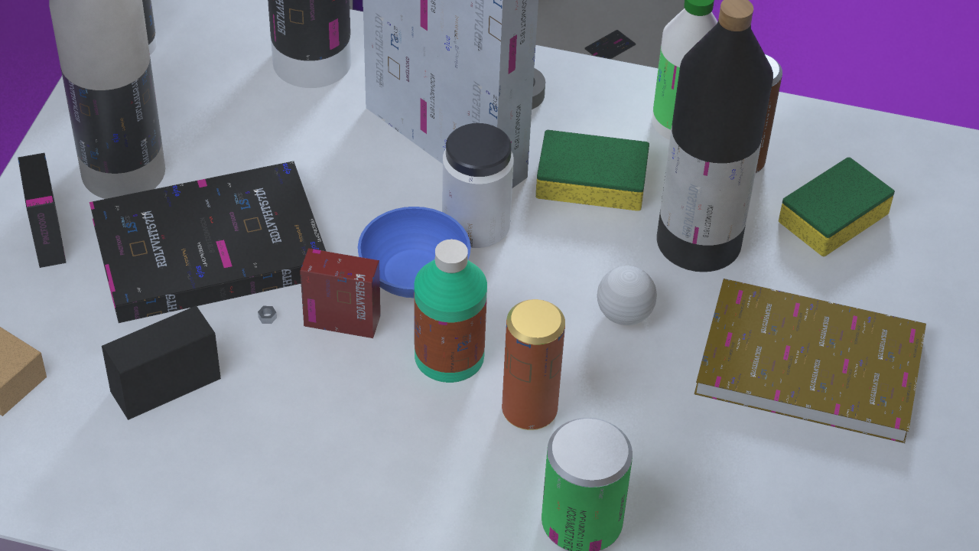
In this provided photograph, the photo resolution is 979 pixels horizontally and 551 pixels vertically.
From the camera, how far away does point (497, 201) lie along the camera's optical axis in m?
1.886

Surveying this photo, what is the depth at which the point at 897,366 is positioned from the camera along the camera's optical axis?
1.820 metres

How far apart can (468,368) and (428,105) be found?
31.5 cm

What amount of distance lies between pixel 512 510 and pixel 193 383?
0.329 m

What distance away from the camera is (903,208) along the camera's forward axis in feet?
6.530

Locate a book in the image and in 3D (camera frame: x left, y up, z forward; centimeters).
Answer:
(812, 360), at (-31.1, -8.2, 182.3)

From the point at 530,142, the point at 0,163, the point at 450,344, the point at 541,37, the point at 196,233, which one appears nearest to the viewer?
the point at 450,344

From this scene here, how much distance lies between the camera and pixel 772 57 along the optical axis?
11.708ft

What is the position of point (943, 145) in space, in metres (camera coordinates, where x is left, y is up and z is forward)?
(-0.494, 0.142, 2.057)

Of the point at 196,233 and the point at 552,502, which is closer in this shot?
the point at 552,502

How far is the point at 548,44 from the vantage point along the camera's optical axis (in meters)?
3.566

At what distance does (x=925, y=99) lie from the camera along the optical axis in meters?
3.502

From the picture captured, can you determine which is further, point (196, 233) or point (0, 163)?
point (0, 163)

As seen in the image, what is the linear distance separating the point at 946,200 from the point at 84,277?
0.899 m

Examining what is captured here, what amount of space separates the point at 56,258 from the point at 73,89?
17.0cm

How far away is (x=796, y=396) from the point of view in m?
1.792

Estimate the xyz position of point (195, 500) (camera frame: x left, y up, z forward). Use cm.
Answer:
(26.7, -20.4, 171.7)

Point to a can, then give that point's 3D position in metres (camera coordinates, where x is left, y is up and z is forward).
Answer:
(586, 484), at (-0.082, -0.178, 1.610)

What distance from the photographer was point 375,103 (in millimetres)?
2049
